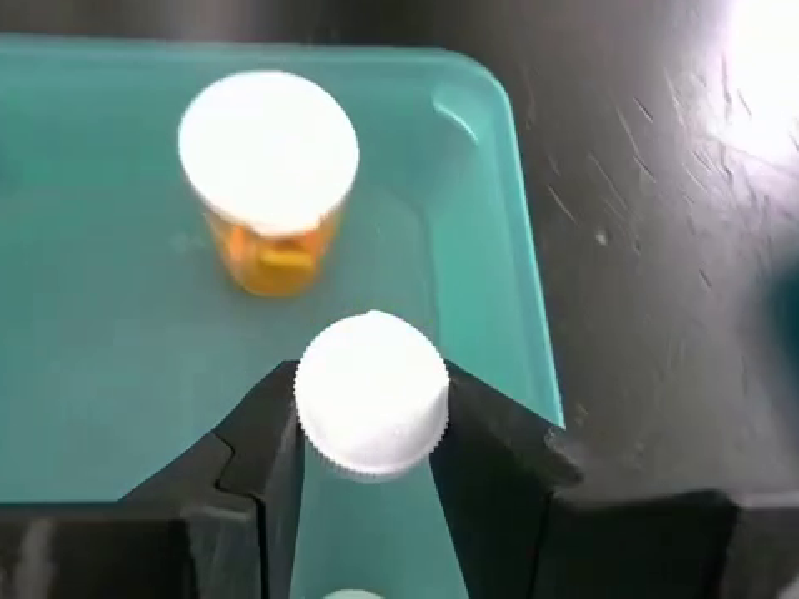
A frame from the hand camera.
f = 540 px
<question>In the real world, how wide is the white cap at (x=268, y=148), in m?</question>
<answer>Somewhere near 0.050 metres.</answer>
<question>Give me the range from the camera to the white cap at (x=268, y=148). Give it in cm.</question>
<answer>Approximately 14.6 centimetres.</answer>
